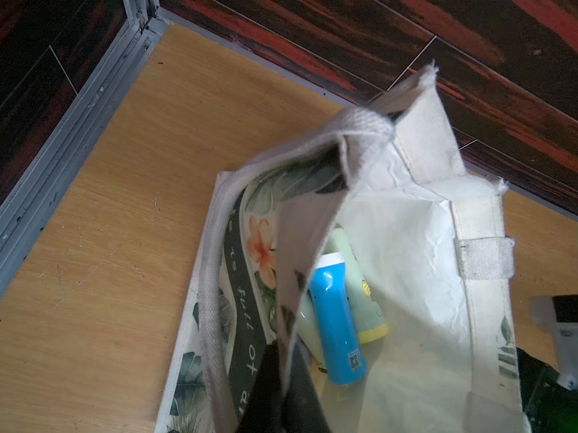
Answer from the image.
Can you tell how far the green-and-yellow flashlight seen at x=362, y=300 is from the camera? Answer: 27.5 cm
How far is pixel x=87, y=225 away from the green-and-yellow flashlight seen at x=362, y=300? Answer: 33.8 cm
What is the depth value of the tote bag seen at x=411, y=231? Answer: 23.4 cm
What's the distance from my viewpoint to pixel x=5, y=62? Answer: 24.4 cm
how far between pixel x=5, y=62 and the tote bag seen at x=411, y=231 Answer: 45.3 cm
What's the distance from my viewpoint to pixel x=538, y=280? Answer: 55.3 cm
